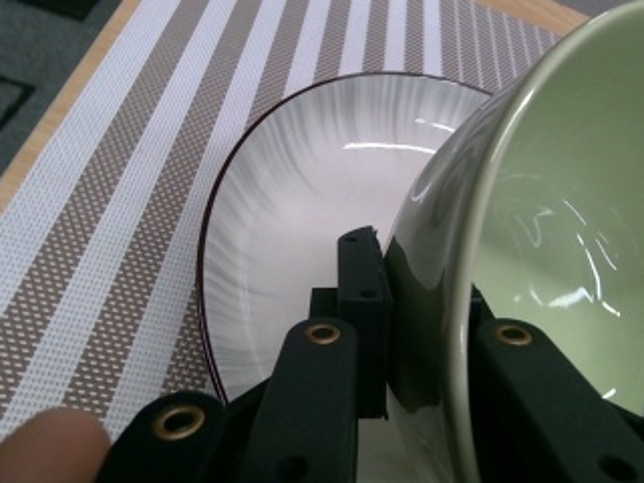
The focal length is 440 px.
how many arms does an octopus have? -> An octopus has eight arms.
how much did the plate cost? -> Can't tell the plate's price from a photo.
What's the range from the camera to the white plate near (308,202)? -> 6.2 inches
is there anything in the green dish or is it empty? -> The part of it in view looks empty.
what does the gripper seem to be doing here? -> It seems to be holding a piece of green dishware by its rim over a plate, either placing it there or picking it up.
